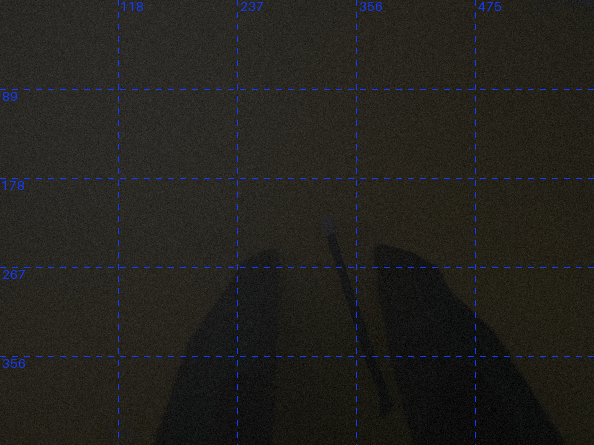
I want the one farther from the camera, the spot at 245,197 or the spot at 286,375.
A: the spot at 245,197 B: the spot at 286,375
A
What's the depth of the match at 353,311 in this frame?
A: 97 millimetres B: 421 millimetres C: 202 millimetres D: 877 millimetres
A
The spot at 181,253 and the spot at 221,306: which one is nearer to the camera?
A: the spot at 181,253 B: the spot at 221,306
B
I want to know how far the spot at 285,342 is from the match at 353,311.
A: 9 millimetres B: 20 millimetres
B
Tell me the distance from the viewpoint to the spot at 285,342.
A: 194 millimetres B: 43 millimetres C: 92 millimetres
C
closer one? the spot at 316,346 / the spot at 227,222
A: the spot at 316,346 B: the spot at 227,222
A
